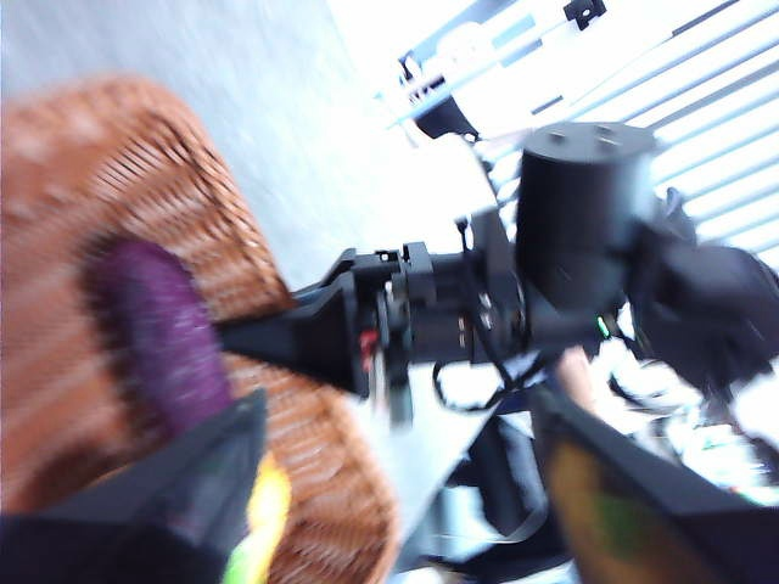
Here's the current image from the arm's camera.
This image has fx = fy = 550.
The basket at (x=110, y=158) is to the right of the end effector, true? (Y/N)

N

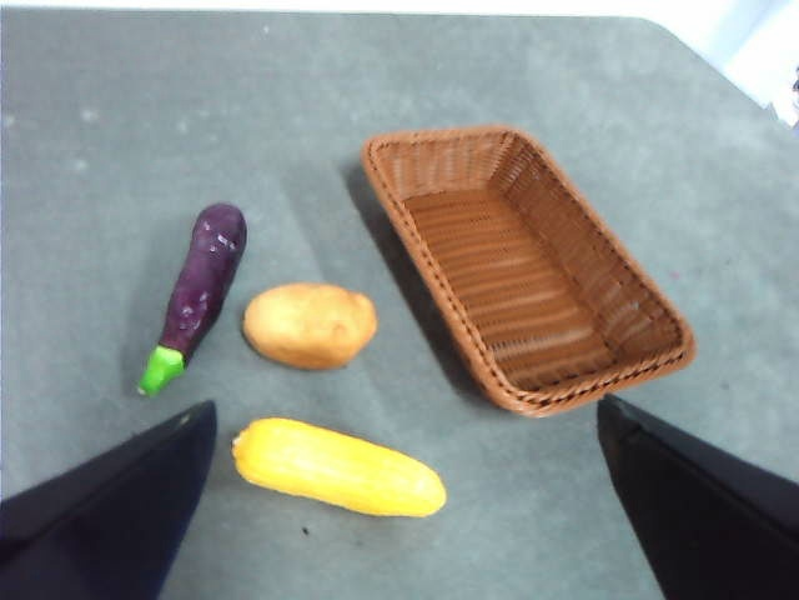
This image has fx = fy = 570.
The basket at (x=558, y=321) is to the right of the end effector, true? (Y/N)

Y

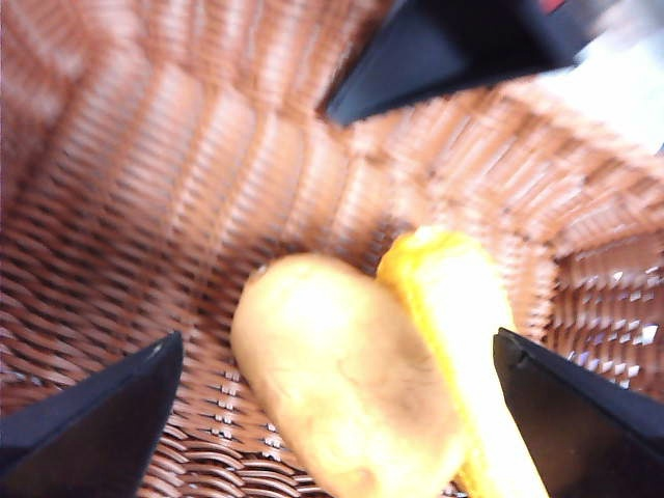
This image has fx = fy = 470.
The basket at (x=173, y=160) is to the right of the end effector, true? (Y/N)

N

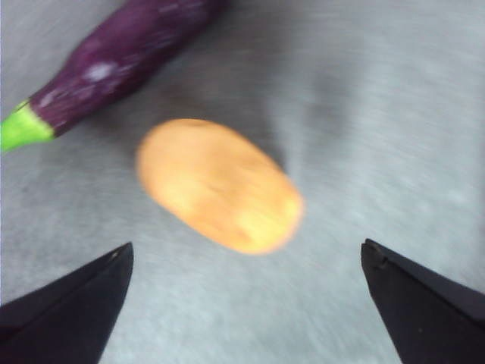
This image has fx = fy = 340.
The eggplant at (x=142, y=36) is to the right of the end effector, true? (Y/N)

N

